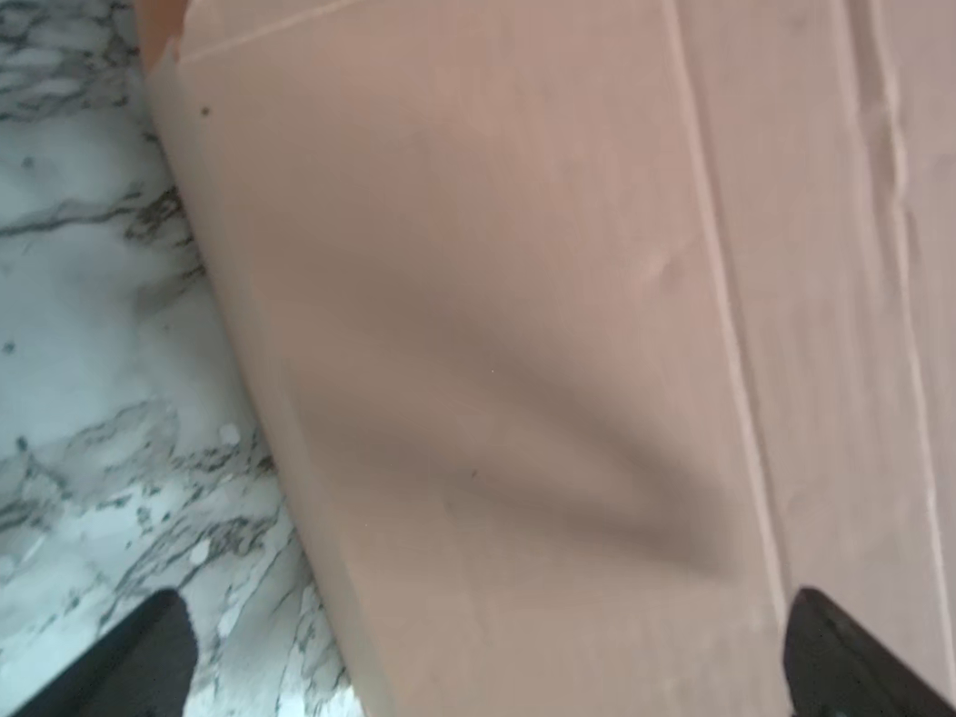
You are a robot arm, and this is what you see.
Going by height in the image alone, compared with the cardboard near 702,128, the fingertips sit lower.
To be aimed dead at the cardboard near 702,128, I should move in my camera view up.
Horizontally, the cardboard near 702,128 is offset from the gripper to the right.
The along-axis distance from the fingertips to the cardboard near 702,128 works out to 3.3 centimeters.
